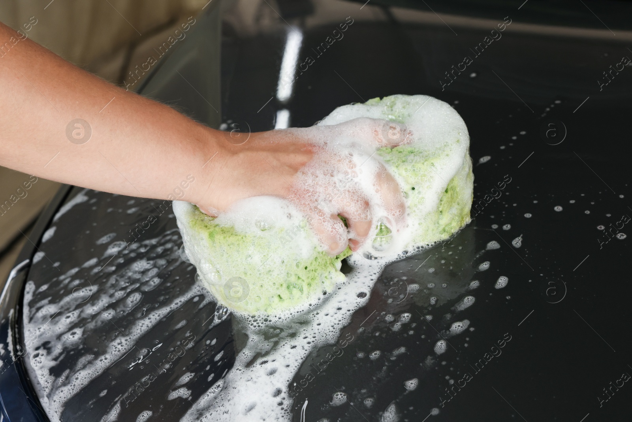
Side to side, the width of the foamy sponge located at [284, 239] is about nine centimetres.
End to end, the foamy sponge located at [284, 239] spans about twenty centimetres.
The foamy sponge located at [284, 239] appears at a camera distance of fifty-four centimetres.
